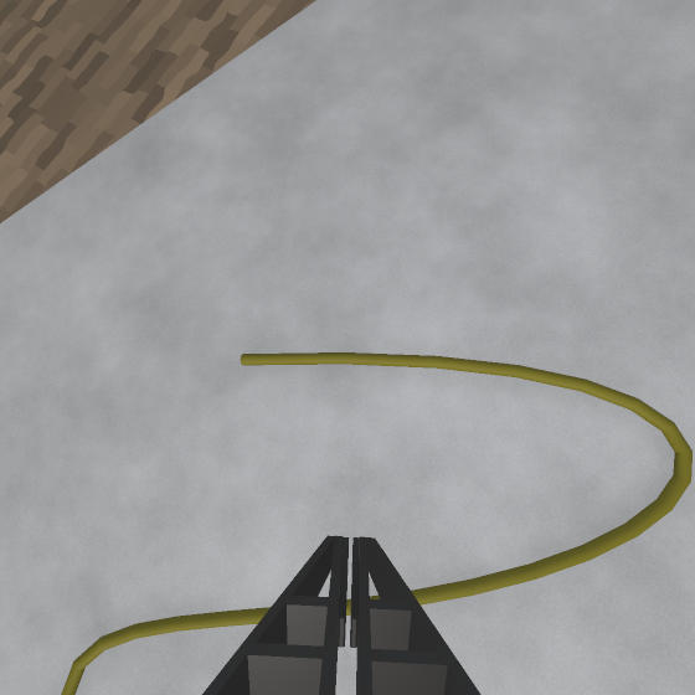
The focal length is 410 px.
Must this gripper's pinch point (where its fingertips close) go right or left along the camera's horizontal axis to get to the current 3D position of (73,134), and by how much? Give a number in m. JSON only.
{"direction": "left", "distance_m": 0.183}

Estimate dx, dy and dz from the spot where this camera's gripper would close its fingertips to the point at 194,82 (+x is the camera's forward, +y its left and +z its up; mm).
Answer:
(175, 101, 218)

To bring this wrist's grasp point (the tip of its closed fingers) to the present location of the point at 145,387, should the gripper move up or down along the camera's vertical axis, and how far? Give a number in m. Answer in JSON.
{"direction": "up", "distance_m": 0.024}

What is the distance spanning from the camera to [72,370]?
0.222 metres

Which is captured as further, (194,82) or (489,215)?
(194,82)

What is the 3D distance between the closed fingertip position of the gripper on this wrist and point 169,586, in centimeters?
14.1

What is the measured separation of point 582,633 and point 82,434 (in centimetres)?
24.4

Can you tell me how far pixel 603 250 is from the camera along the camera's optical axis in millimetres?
193

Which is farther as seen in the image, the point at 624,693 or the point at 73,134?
the point at 73,134

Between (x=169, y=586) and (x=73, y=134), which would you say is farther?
(x=73, y=134)

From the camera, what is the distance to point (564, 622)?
0.519ft

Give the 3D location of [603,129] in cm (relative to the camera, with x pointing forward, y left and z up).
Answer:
(20.9, -13.2, 11.2)

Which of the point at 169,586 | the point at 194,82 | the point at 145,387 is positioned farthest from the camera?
the point at 194,82

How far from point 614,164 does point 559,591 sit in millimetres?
199

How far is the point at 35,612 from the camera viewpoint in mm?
191

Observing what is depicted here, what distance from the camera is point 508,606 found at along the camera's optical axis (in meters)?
0.162

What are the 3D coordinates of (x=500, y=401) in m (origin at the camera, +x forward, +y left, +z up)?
(0.183, -0.069, -0.024)

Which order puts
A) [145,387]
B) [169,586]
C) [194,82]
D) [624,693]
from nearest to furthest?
[624,693] < [169,586] < [145,387] < [194,82]

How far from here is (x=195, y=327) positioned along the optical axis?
0.712ft

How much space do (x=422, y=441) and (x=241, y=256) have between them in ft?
0.450

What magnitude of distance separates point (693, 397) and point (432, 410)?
108 millimetres

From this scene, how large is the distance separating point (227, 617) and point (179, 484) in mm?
62

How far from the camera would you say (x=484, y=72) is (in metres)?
0.229

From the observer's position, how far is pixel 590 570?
161 millimetres

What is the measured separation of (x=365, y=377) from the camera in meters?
0.195

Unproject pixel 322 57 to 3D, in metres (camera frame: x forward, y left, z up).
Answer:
(0.251, 0.016, 0.179)

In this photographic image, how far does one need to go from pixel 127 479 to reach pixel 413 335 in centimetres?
15.8
